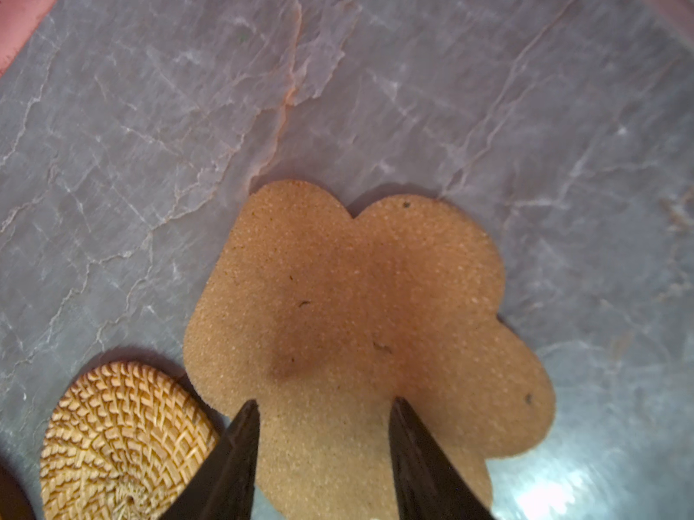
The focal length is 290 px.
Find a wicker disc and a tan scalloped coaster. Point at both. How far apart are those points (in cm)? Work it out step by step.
Wicker disc: pixel (130, 436), depth ≈ 12.8 cm
Tan scalloped coaster: pixel (344, 315), depth ≈ 10.2 cm
Difference across the image ≈ 10.7 cm
Depth difference = 12.8 - 10.2 = 2.6 cm
Distance = √(difference across the image² + depth difference²) = √(10.7² + 2.6²) = 11.0 cm
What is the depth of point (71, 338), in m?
0.145
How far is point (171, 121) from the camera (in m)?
0.131
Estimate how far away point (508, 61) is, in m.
0.096
